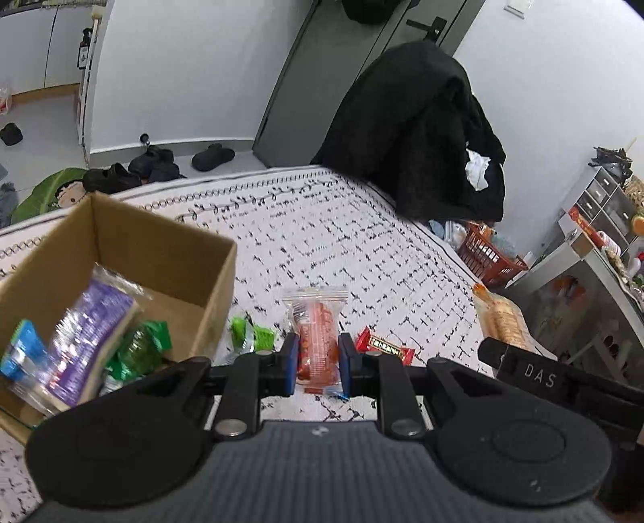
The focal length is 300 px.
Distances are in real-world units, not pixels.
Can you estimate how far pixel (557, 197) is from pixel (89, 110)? 176.6 centimetres
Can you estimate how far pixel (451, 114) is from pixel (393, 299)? 40.9 centimetres
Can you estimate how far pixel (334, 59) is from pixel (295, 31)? 30.3 centimetres
